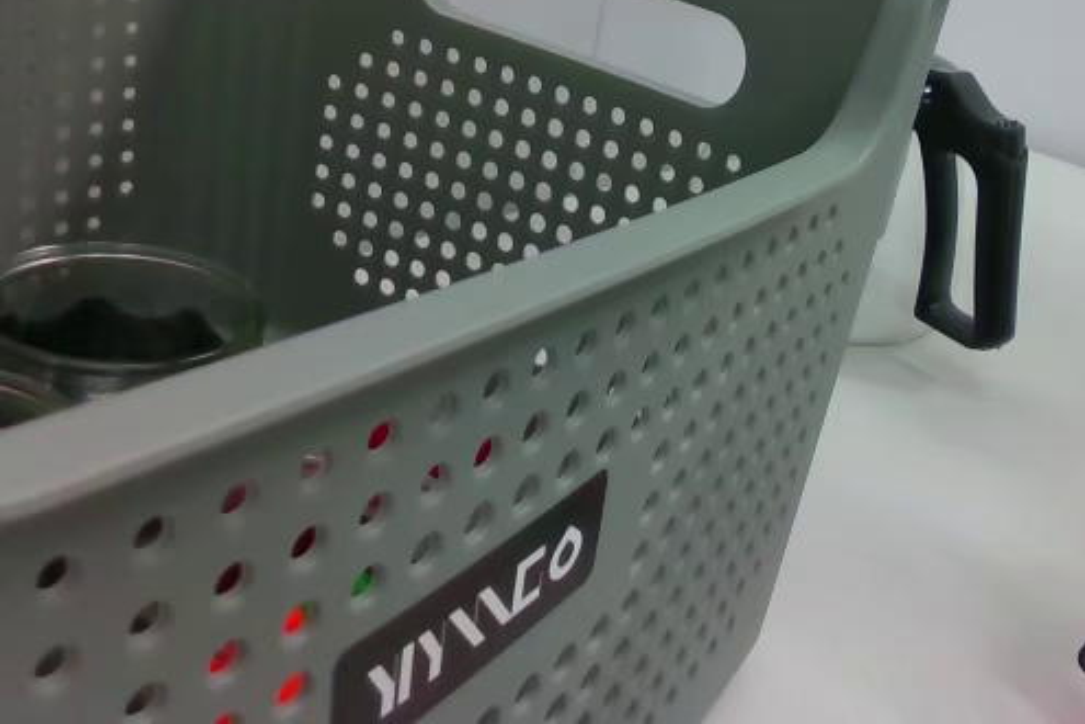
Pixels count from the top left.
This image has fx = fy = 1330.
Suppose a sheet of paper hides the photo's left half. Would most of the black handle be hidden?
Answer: no
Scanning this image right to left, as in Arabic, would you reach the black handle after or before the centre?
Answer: before
